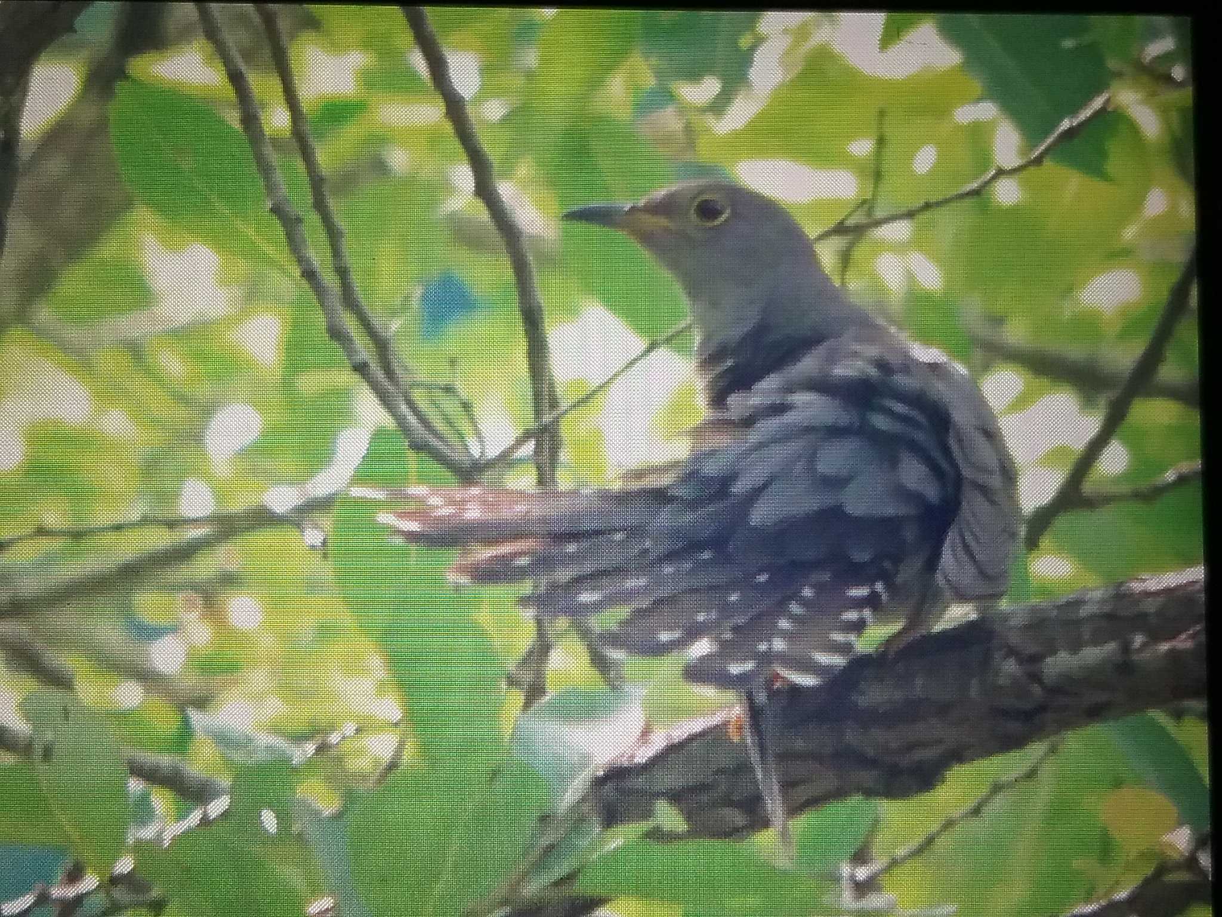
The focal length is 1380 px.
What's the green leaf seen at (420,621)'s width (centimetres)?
Approximately 4.2 cm.
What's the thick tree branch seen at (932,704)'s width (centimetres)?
Approximately 3.9 cm.
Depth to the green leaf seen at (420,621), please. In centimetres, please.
The green leaf seen at (420,621) sits about 42.2 cm away.
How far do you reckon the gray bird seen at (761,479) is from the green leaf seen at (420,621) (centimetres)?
Close to 11.3 cm.
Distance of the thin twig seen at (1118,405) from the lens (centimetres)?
43.7 cm from the camera.
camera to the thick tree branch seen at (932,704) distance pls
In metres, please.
Its depth is about 0.419 m.
